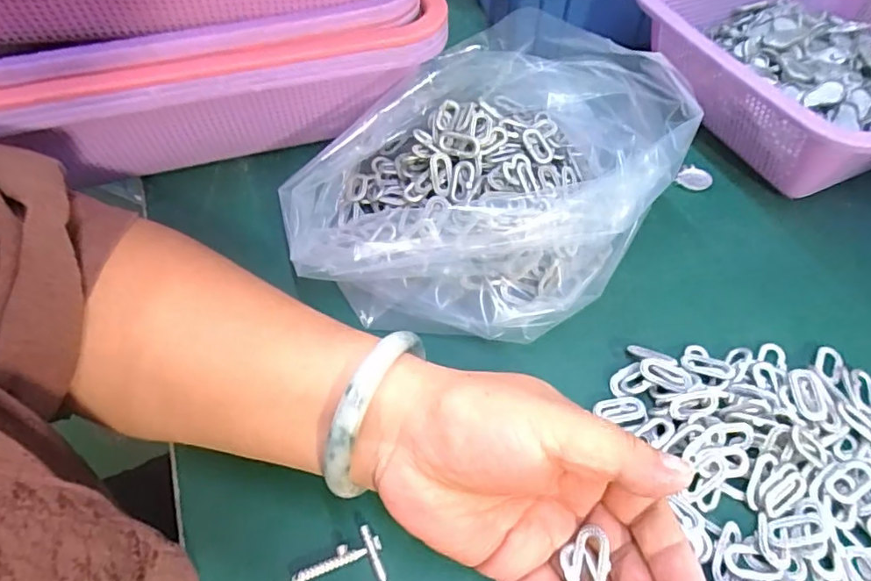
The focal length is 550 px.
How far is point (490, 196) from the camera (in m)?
0.30
